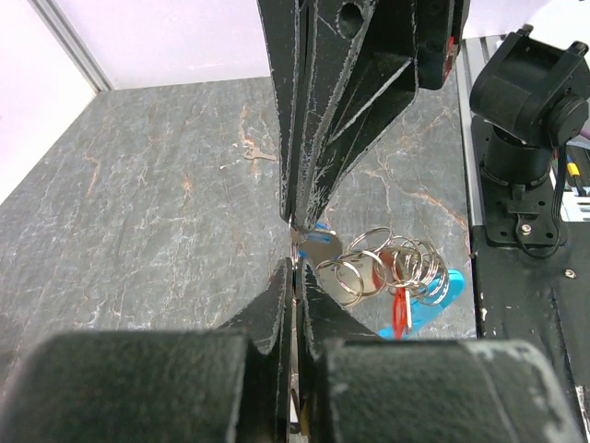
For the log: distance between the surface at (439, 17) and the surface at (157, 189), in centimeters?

47.4 centimeters

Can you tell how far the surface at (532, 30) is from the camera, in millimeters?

302 millimeters

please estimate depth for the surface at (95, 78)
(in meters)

0.772 meters

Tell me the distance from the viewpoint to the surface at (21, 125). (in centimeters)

64.3 centimeters

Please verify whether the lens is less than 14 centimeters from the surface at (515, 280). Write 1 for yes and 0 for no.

0

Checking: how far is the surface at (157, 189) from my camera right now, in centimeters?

52.2 centimeters

